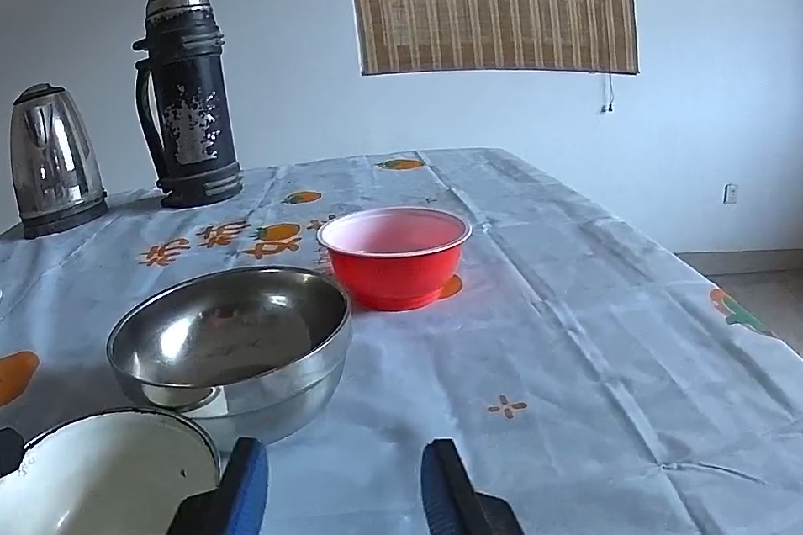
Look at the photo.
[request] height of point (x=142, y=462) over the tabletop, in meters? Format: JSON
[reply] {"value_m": 0.022}
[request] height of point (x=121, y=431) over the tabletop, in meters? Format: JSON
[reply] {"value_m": 0.039}
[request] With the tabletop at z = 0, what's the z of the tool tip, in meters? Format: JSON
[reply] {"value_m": 0.084}
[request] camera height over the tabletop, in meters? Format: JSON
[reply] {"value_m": 0.177}
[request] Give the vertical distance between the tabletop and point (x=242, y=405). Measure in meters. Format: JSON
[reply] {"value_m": 0.045}
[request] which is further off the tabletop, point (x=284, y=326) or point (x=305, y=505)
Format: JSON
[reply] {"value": "point (x=284, y=326)"}
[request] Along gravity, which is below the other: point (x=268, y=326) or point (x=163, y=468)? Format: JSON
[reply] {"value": "point (x=163, y=468)"}
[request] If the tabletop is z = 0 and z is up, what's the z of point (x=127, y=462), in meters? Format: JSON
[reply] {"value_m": 0.023}
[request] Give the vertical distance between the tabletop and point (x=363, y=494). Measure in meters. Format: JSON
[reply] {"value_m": 0.000}
